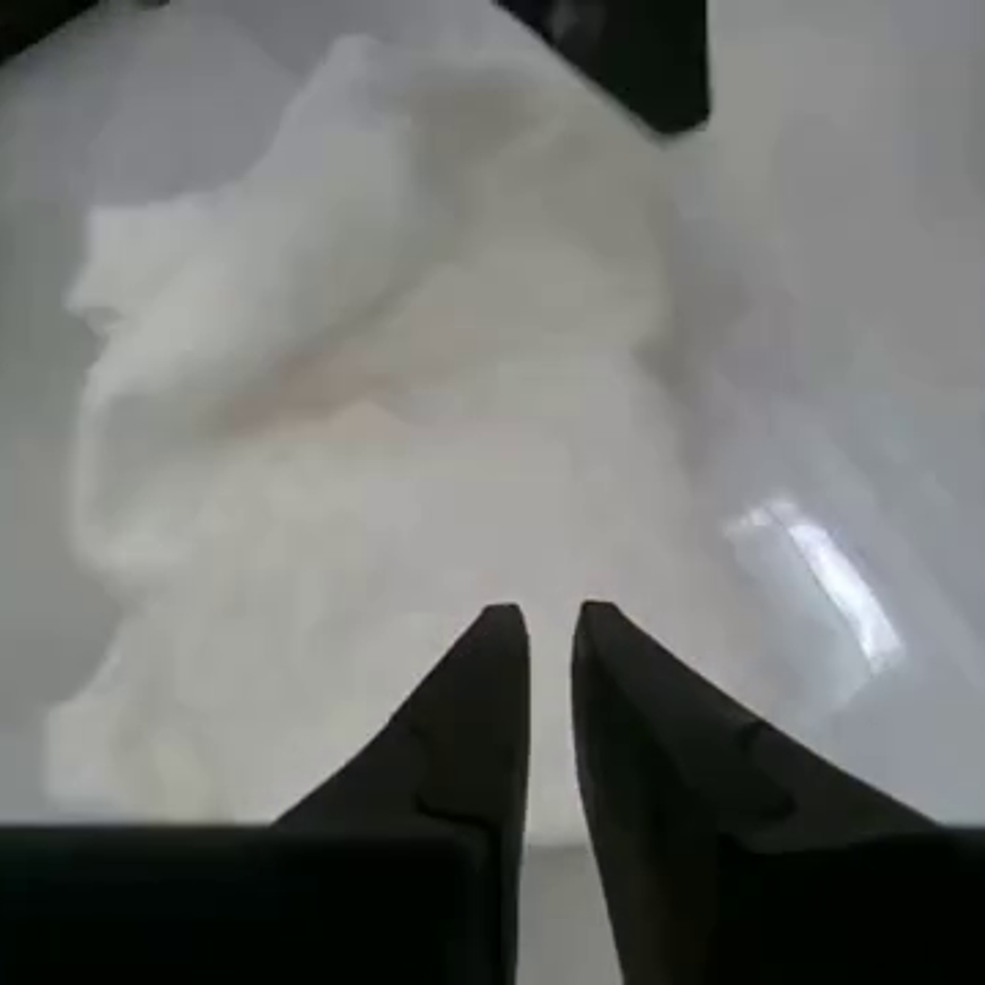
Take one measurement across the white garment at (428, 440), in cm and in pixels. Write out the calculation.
Actual span ≈ 23.3 cm
Endpoints: (79, 422), (678, 453)
Span in the image = √((678 - 79)² + (453 - 422)²) = 600 px
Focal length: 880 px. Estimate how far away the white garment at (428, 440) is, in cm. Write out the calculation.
Distance from the camera = focal length × actual span / span in the image = 880 × 23.3 / 600 = 34.2 cm
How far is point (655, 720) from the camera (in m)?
0.074
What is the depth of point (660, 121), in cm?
20.6
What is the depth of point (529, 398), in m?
0.321
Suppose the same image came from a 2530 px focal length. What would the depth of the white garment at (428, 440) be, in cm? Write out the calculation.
Distance from the camera = focal length × actual span / span in the image = 2530 × 23.3 / 600 = 98.2 cm
